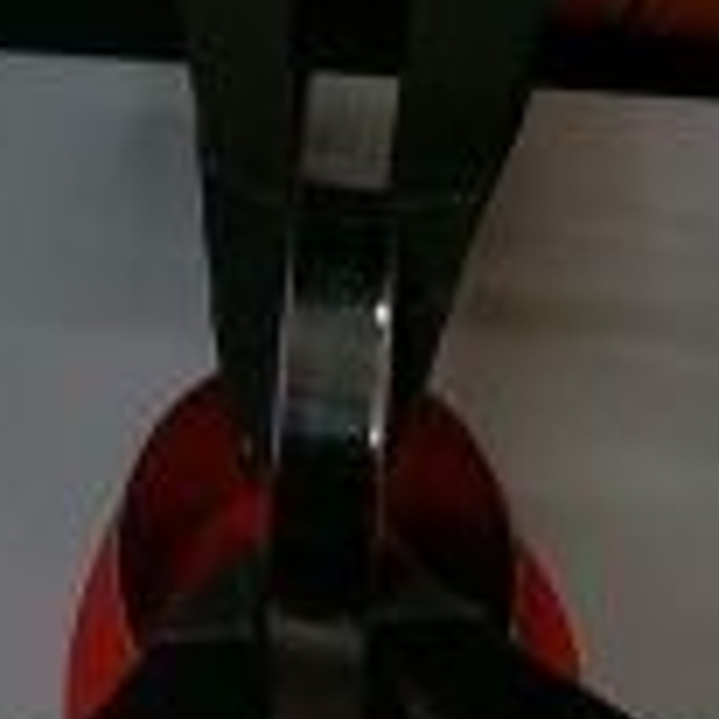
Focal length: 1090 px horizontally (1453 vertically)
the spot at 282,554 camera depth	11.8 cm
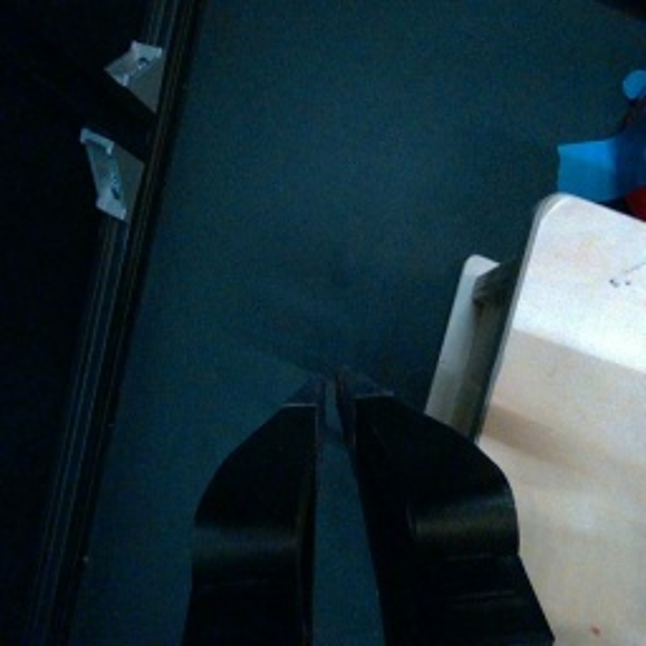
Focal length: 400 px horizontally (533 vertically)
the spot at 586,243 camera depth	9.2 cm
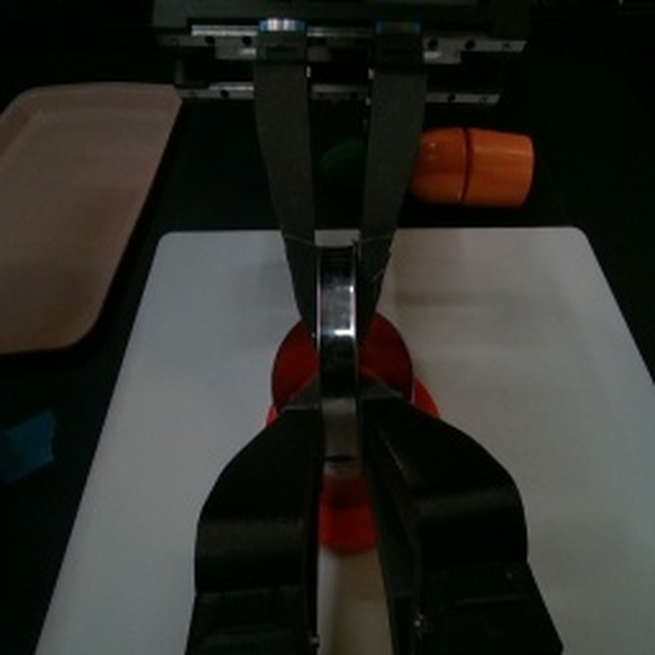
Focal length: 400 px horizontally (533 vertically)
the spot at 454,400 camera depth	18.7 cm
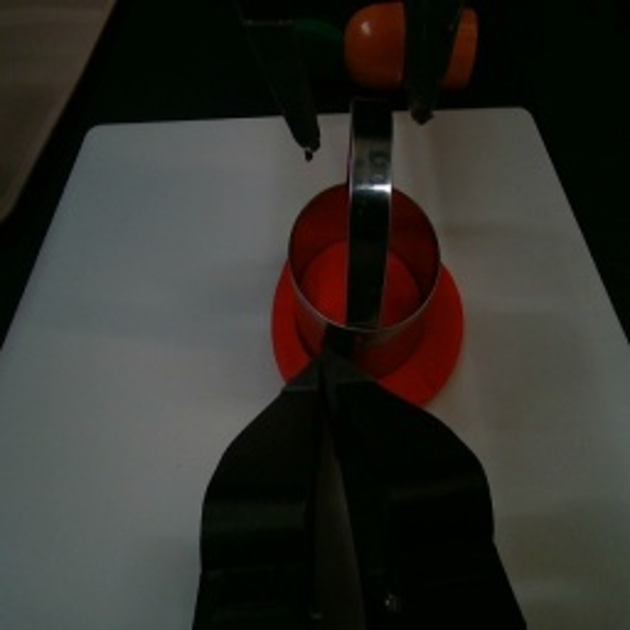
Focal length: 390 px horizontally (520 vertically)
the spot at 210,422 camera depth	13.8 cm
